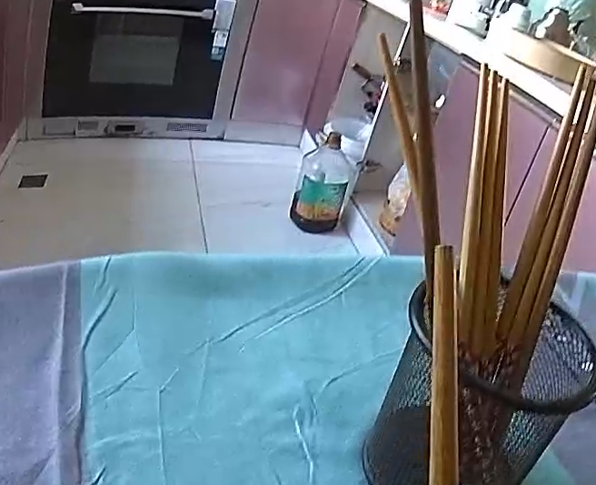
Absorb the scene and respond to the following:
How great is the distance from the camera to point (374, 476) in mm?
251

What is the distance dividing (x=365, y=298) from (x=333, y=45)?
2.086 metres

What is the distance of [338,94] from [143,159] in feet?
2.646

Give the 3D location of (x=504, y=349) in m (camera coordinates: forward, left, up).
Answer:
(0.244, -0.096, -0.049)

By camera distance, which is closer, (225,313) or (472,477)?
(472,477)

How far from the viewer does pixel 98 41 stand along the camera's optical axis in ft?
6.836

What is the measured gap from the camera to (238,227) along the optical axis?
1867 millimetres

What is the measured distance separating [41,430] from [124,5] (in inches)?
84.66

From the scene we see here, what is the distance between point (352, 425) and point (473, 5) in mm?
1697

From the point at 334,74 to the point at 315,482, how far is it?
7.236 feet

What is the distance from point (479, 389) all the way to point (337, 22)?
2258 mm

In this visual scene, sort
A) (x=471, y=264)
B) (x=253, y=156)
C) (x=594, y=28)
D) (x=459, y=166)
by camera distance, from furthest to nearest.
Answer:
(x=253, y=156) > (x=594, y=28) > (x=459, y=166) > (x=471, y=264)

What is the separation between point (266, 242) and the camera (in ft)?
5.987

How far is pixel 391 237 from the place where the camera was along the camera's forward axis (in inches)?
67.21

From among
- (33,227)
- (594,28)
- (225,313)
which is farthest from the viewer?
(33,227)

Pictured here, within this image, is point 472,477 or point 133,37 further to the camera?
point 133,37

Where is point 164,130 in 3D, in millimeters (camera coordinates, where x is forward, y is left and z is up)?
(2388, 594, 499)

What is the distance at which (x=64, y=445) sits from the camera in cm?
23.9

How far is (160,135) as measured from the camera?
7.829ft

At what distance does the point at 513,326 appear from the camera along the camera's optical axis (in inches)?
9.63

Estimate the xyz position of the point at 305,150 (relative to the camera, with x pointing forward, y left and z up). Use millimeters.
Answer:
(2468, -23, 406)

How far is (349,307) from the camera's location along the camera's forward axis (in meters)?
0.367

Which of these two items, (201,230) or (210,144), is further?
(210,144)
